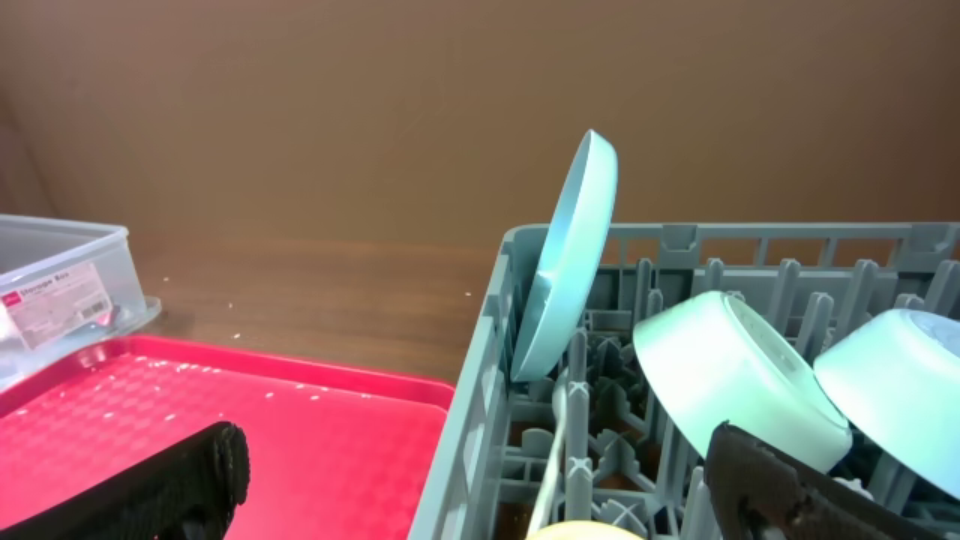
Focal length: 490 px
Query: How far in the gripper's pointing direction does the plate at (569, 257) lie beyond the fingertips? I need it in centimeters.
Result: The plate at (569, 257): 17 centimeters.
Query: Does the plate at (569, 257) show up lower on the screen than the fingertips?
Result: No.
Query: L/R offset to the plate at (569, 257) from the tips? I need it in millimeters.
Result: Looks like 50 millimeters right.
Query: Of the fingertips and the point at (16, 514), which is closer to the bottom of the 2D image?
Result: The point at (16, 514) is nearer the bottom of the 2D image than the fingertips.
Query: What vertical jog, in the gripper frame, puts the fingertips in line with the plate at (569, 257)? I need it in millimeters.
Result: Shift 34 millimeters down.
